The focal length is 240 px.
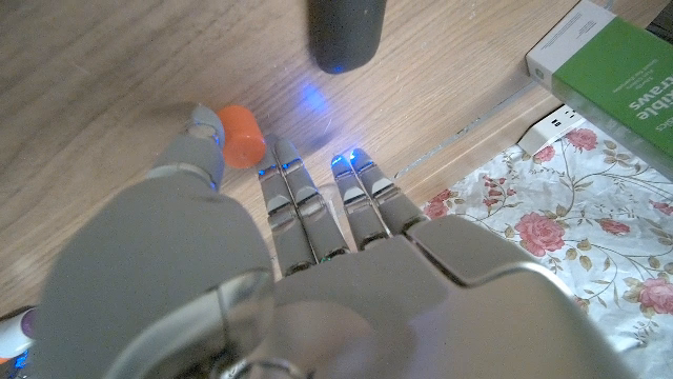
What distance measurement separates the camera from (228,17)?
0.354 feet

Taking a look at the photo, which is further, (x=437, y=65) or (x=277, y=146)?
(x=437, y=65)

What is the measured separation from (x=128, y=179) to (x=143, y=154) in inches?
0.82

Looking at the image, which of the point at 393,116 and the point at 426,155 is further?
the point at 426,155

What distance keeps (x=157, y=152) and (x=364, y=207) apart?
125 mm

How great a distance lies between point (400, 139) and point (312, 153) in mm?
117

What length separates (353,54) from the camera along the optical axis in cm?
13.4

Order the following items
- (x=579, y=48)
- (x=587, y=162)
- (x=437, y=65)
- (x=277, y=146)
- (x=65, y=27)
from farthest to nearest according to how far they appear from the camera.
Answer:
(x=587, y=162) > (x=579, y=48) > (x=437, y=65) > (x=277, y=146) > (x=65, y=27)

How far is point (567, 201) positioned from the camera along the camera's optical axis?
1.610ft

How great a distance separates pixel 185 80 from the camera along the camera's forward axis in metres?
0.119

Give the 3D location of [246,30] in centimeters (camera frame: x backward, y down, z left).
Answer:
(-11.5, -7.4, 4.1)

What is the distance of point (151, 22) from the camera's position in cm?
9.7

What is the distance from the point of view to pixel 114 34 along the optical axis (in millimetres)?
94

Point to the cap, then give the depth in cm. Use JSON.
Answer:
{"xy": [244, 134], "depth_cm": 13.1}

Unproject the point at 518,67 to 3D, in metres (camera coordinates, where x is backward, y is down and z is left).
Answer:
(-0.285, -0.141, -0.227)

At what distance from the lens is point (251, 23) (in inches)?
4.50

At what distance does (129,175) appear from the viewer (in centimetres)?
14.2

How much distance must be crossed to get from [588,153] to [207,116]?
29.97 inches
